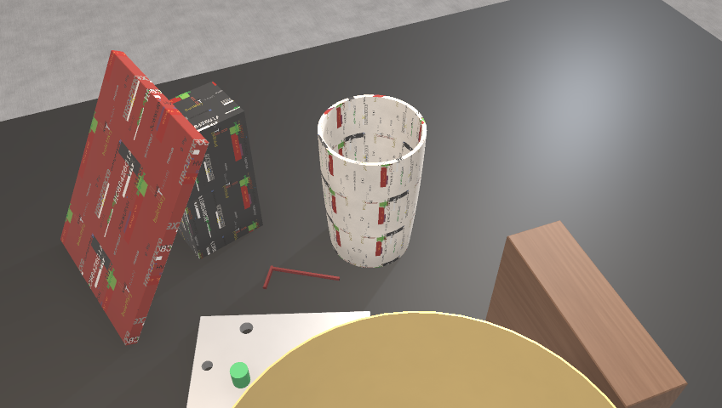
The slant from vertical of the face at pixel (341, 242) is 4 deg.
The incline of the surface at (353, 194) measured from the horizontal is 89 deg.
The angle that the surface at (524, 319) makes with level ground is 90 deg.
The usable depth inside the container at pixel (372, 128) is 16.3 centimetres.
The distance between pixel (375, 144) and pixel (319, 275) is 15.7 centimetres.
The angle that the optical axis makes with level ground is 47 deg.
